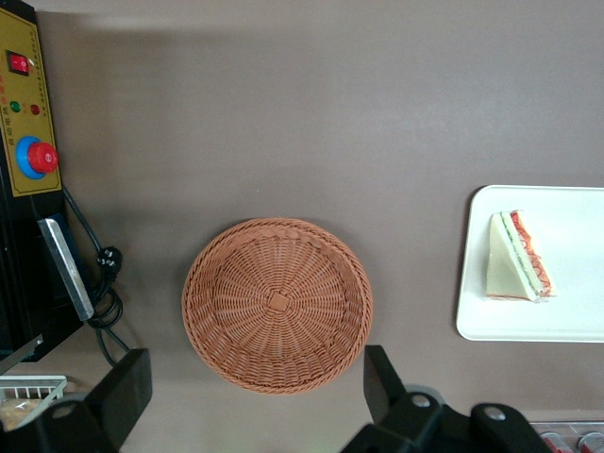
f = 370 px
camera-to-point at 15,176 distance (centimetres)	46.5
camera-to-point at 323,424 distance (centimetres)	66.9
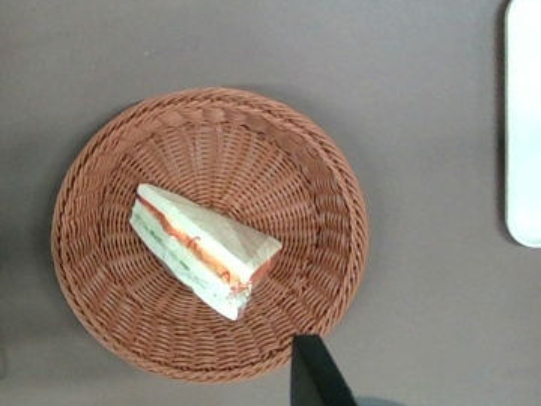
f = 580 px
camera-to-point at 142,367 distance (centimetres)	57.6
camera-to-point at 26,385 distance (centimetres)	62.9
